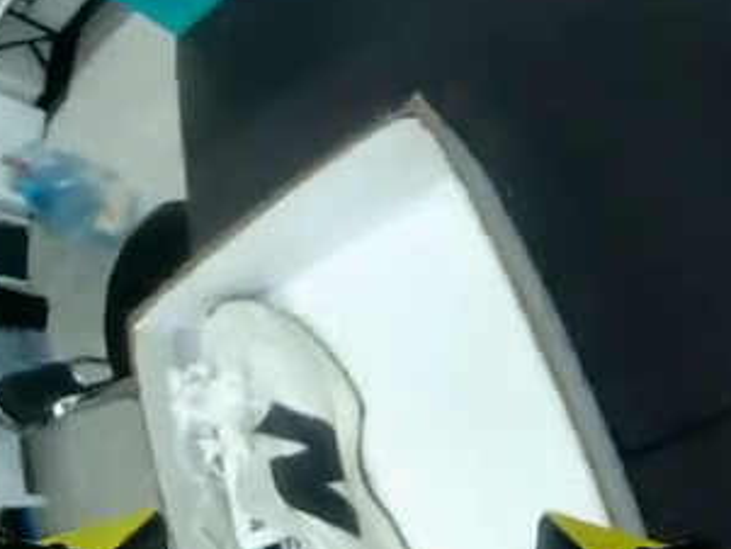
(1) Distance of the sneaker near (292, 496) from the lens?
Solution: 11.6in
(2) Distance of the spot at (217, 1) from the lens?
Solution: 24.6in
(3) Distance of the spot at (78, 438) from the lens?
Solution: 76.1in
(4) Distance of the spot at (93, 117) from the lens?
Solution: 98.7in
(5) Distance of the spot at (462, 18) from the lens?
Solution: 16.3in
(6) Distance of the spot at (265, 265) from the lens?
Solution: 15.9in
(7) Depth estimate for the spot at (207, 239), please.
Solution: 20.3in
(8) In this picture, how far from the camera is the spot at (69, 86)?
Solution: 114.1in
